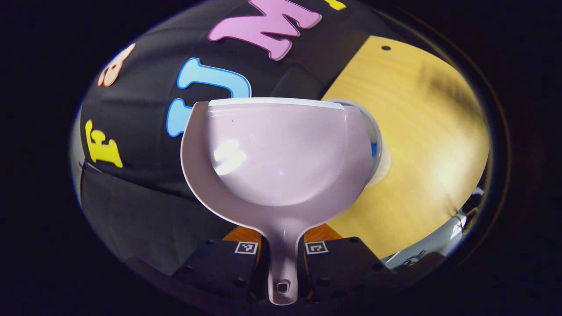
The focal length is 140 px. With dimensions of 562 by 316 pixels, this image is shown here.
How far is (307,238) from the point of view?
84mm

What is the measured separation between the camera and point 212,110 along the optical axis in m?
0.131

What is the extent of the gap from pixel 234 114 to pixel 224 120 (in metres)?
0.013

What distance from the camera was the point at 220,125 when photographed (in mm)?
132

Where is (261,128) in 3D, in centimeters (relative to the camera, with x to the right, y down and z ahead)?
(-2.0, -3.4, 13.4)

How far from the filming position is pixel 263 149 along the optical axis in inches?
5.32

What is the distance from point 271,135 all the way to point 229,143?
0.044m

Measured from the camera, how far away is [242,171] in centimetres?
13.5

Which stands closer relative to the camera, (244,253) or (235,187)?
(244,253)

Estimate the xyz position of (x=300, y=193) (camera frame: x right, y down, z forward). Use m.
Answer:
(0.020, 0.039, 0.136)

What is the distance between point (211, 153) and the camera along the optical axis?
13.3cm

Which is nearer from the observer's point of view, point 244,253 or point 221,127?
point 244,253

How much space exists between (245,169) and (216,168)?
32 mm

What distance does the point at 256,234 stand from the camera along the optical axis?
9.2 cm

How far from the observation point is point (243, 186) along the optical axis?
13.4 cm

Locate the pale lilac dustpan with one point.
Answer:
(281, 158)

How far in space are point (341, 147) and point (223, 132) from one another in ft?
0.414
